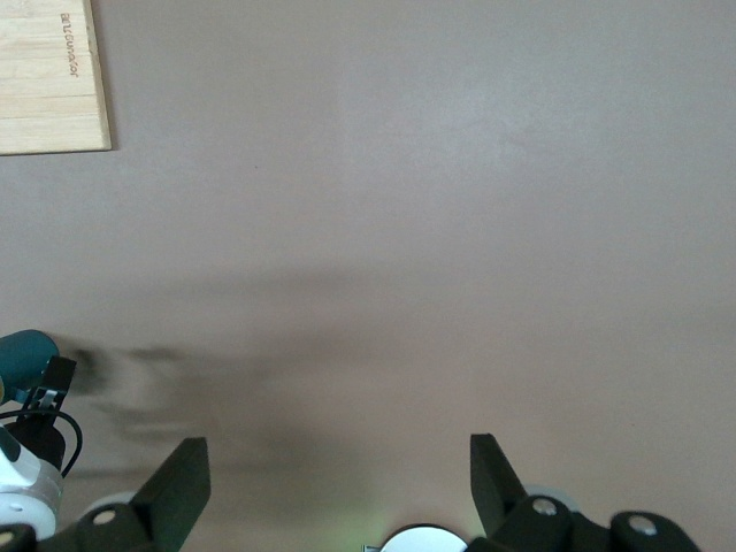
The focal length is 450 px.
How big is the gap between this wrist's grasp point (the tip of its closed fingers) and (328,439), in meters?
0.51

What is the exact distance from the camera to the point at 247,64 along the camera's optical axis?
0.54m

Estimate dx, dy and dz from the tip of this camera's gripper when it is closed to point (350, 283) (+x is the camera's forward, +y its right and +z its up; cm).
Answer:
(42.9, -1.7, 5.2)

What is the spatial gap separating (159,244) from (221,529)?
1.469 feet

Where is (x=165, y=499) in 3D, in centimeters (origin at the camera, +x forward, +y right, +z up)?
(11.8, -5.5, -5.9)

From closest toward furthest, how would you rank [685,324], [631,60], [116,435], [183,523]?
[183,523] → [631,60] → [685,324] → [116,435]

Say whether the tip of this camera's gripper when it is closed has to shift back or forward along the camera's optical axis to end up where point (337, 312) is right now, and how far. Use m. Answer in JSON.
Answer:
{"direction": "forward", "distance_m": 0.438}

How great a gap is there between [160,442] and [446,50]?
2.195 feet

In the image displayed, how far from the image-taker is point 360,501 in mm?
660

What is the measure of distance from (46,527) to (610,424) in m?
0.67

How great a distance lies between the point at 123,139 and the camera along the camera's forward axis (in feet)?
1.88

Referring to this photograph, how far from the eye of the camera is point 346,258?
0.59 meters

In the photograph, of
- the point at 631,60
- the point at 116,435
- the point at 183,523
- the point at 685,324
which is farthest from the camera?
the point at 116,435

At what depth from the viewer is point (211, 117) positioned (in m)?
0.56

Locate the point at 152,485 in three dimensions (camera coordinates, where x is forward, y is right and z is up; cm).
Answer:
(11.7, -5.8, -5.5)

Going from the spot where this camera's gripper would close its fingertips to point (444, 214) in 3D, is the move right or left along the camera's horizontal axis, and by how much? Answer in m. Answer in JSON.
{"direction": "right", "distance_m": 0.104}

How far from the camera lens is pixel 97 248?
0.60 metres

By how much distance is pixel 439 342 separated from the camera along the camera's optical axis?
1.974ft

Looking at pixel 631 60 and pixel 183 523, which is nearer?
pixel 183 523

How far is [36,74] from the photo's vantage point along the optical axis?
551 millimetres

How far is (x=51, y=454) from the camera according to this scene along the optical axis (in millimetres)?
485

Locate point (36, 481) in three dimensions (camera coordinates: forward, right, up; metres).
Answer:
(0.415, -0.315, -0.192)

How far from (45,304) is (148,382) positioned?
0.595 ft

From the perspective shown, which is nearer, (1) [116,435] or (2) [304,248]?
(2) [304,248]

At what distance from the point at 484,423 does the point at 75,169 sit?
0.65m

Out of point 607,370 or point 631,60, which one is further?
point 607,370

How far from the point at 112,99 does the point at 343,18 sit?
0.31 m
